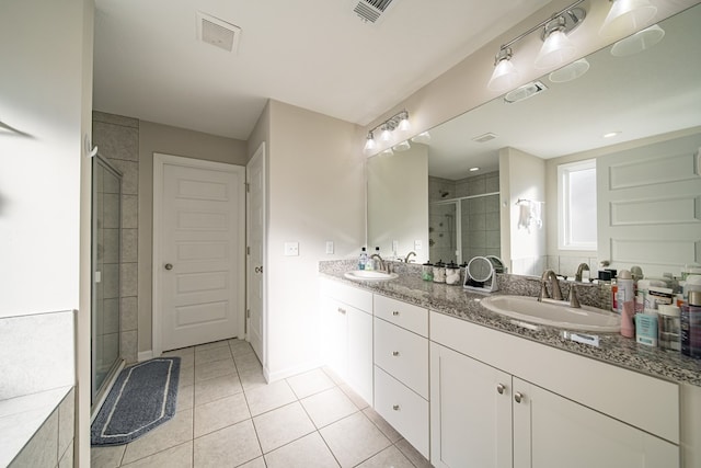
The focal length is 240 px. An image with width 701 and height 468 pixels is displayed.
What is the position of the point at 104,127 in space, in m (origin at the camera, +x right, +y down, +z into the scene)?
(-2.36, -1.02, 2.33)

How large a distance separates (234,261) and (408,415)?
2.45m

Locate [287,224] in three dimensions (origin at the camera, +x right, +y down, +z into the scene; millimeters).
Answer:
(-554, -87, 2139)

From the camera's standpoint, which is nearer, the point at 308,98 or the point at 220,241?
the point at 308,98

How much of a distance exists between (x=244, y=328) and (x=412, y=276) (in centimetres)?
213

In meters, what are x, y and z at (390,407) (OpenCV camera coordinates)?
(0.24, 1.06, 1.48)

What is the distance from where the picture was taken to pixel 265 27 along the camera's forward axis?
4.60 ft

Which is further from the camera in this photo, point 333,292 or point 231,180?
point 231,180

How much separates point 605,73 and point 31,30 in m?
2.46

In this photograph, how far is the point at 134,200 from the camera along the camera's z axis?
2436 mm

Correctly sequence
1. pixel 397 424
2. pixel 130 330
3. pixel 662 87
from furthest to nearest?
pixel 130 330 → pixel 397 424 → pixel 662 87

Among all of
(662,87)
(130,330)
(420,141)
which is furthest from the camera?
(130,330)

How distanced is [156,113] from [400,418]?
3.25 m

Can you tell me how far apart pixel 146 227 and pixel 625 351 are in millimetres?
3420

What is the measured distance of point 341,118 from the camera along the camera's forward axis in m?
2.46

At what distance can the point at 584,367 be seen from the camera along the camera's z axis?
2.48 feet

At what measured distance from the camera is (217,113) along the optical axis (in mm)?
2355

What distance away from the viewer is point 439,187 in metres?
1.92

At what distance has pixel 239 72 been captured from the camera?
179 centimetres

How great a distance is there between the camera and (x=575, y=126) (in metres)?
1.24

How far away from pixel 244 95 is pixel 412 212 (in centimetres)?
176

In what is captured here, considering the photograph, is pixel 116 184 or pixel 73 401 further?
pixel 116 184

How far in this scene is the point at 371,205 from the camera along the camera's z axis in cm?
255
